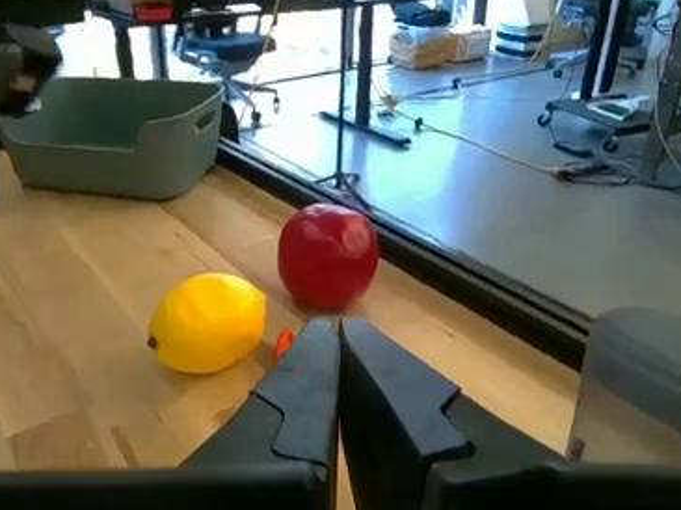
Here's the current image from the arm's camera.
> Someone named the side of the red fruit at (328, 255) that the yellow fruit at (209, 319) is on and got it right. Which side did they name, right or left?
left
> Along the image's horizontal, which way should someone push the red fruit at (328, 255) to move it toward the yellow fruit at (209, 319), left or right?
left
